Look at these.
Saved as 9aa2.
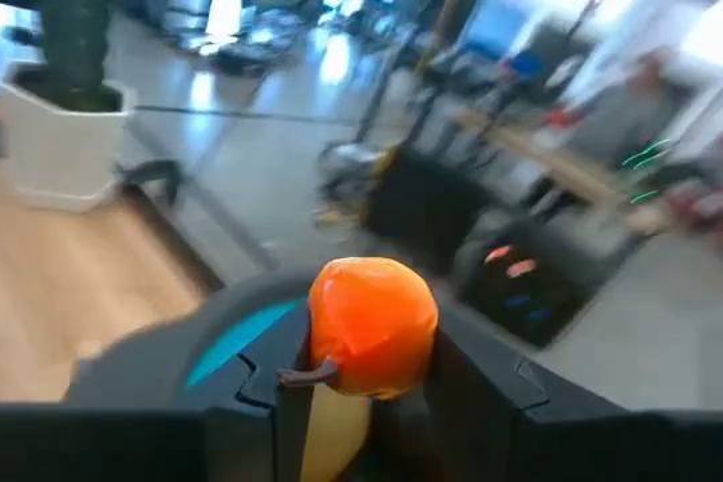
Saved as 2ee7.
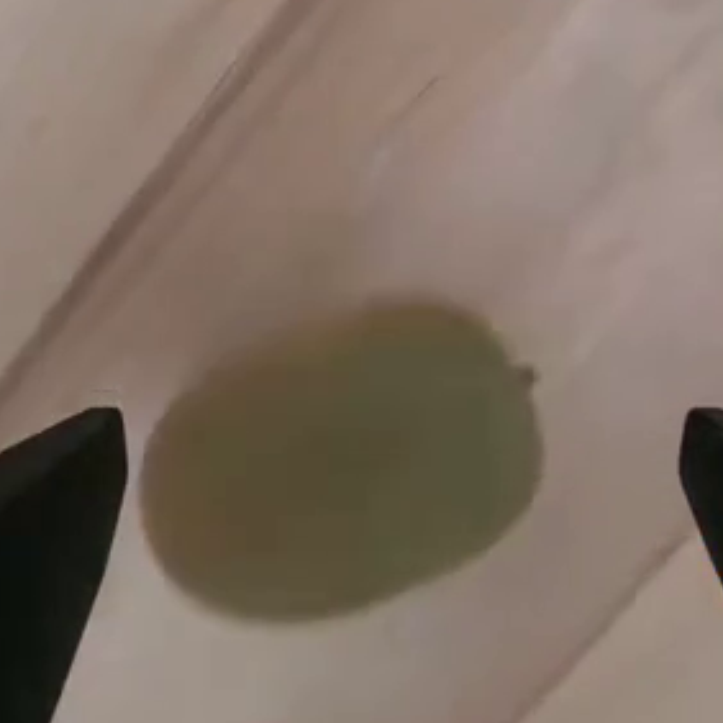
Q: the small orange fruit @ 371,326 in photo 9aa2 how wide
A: 2.6 centimetres
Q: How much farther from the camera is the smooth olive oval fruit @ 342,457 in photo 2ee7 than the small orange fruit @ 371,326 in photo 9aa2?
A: 9.2 centimetres
